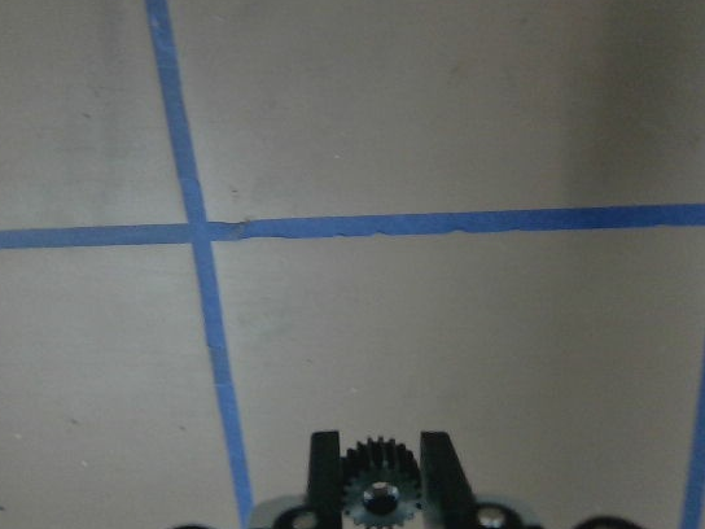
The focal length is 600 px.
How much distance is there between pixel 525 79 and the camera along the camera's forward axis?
25.0 cm

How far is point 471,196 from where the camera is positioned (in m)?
0.270

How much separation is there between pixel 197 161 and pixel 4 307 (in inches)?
5.57

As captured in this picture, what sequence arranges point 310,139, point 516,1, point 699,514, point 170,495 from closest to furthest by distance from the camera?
point 516,1 → point 310,139 → point 699,514 → point 170,495

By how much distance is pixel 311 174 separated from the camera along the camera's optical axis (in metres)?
0.274

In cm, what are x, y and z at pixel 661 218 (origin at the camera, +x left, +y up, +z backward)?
(-13.4, 2.0, -26.4)

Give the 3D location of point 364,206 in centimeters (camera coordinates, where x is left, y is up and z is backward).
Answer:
(-0.6, 2.7, -27.7)

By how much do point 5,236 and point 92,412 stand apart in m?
0.109

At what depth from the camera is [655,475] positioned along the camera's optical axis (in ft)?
1.025

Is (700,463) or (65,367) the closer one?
(700,463)

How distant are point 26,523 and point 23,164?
0.768 ft

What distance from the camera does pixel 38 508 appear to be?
14.56 inches

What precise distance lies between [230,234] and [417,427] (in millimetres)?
139

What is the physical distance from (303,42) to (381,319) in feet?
0.438

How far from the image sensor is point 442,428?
31.6 cm

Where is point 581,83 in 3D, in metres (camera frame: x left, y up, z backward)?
(-0.094, 0.074, -0.248)

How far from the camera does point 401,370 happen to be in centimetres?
30.6

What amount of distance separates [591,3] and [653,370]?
16.9 cm

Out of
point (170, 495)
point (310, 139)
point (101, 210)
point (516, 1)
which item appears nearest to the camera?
point (516, 1)

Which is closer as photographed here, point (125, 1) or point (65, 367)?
point (125, 1)

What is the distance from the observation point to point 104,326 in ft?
1.036

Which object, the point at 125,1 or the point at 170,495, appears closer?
the point at 125,1

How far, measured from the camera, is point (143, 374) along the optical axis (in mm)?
324
